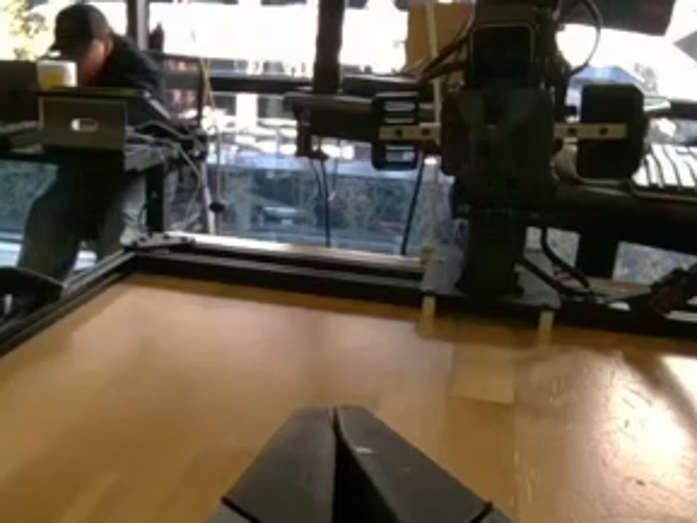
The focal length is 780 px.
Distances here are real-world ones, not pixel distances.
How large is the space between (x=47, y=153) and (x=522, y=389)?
69.27 inches

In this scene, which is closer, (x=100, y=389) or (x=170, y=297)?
(x=100, y=389)

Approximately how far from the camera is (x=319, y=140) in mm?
1459

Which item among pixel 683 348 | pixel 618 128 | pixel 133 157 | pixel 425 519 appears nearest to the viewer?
pixel 425 519

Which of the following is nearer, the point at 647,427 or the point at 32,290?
the point at 647,427

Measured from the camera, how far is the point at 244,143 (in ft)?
10.47

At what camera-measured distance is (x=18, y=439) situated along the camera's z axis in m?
0.45

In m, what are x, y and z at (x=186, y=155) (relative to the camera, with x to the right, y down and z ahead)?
(-0.505, -0.327, 2.400)

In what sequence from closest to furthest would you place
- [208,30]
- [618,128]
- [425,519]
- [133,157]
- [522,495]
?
1. [425,519]
2. [522,495]
3. [618,128]
4. [133,157]
5. [208,30]

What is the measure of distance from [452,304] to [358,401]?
0.739ft

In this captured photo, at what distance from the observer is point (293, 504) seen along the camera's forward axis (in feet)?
0.24

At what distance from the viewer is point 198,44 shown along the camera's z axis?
314.2 centimetres

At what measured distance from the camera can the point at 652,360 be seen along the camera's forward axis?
2.218ft

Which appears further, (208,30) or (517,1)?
(208,30)

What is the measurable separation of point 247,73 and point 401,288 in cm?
255.2

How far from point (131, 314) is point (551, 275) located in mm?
401

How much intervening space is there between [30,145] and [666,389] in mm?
1832

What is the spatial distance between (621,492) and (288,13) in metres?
2.87

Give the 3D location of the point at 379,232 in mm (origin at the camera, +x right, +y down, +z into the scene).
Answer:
(113, -112, 3161)

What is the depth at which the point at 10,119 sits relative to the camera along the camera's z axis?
2.12 metres

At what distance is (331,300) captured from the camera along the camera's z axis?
758 millimetres

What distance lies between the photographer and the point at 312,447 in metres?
0.09

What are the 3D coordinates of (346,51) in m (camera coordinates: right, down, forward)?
(-0.009, -0.363, 1.388)
